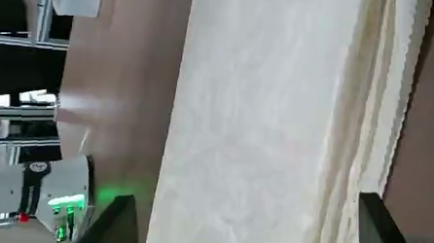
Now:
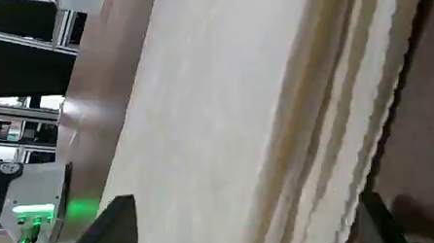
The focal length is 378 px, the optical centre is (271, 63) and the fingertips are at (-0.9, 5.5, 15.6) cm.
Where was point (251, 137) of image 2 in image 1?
[310, 139]
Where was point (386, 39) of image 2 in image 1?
[400, 76]
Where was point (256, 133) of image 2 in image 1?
[313, 137]
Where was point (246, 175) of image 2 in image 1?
[310, 164]
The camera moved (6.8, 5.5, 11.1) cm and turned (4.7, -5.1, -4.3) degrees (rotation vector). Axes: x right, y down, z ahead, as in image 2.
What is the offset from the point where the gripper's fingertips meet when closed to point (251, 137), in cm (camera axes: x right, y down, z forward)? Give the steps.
Same point in image 1: (310, 139)
Lens distortion: small
Corrected for the turn = (310, 139) rotated by (-4.7, 5.1, 4.3) degrees = (338, 177)
Disparity in x = 338 - 251 = 87 px
Pixels from centre = 338 - 271 = 67 px
Depth = (focal length · move right - pixels from centre · move ahead) / disparity = (378 · 6.8 - 67 · 11.1) / 87 = (2570.4 - 743.7) / 87 = 1826.7 / 87 = 21.0 cm
Right of the camera = (x - centre x) · depth / focal length = (251 - 271) · 21.0 / 378 = -1.1 cm
Down from the camera = (y - centre y) · depth / focal length = (137 - 63) · 21.0 / 378 = 4.1 cm
From the fingertips = (right, down, depth) - fingertips = (-1.1, 4.1, 21.0) - (-0.9, 5.5, 15.6) = (-0.2, -1.4, 5.4) cm
Is that point where the fingertips would close? no
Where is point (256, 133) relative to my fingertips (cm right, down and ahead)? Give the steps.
Same point in image 1: (313, 137)
Lens distortion: small
Corrected for the turn = (313, 137) rotated by (-4.7, 5.1, 4.3) degrees = (342, 175)
Disparity in x = 342 - 256 = 86 px
Pixels from centre = 342 - 271 = 71 px
Depth = (focal length · move right - pixels from centre · move ahead) / disparity = (378 · 6.8 - 71 · 11.1) / 86 = (2570.4 - 788.1) / 86 = 1782.3 / 86 = 20.7 cm
Right of the camera = (x - centre x) · depth / focal length = (256 - 271) · 20.7 / 378 = -0.8 cm
Down from the camera = (y - centre y) · depth / focal length = (133 - 63) · 20.7 / 378 = 3.8 cm
From the fingertips = (right, down, depth) - fingertips = (-0.8, 3.8, 20.7) - (-0.9, 5.5, 15.6) = (0.1, -1.7, 5.1) cm
Is that point where the fingertips would close? no
